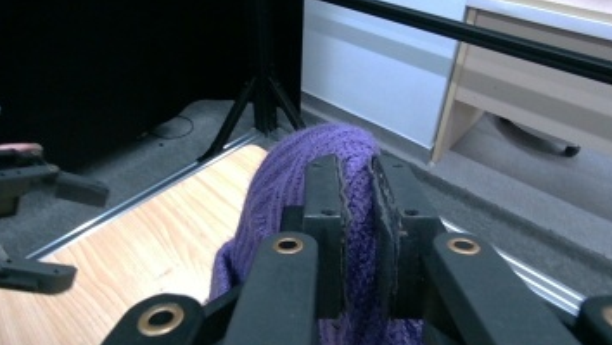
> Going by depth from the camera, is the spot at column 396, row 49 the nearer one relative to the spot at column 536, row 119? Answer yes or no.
No
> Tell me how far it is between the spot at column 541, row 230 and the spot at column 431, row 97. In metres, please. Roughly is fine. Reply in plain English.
Close to 0.6 meters.
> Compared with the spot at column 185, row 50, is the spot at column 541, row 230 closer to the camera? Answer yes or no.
Yes
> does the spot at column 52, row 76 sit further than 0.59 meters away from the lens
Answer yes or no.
Yes
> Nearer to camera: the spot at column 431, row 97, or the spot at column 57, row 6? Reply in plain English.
It looks like the spot at column 57, row 6 is nearer.
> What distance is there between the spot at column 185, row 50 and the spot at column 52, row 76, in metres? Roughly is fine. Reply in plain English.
About 0.5 meters apart.
